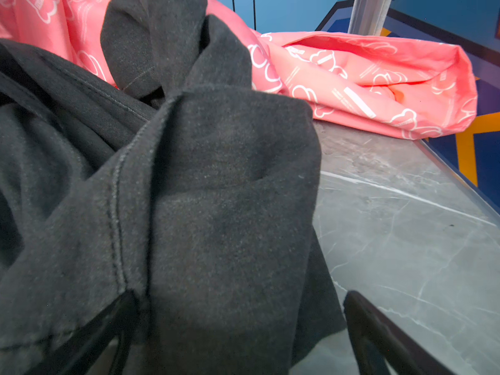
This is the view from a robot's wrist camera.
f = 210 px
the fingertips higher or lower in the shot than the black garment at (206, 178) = lower
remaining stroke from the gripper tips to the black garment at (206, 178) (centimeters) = 2
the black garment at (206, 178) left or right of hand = left
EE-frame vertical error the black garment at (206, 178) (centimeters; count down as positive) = -5
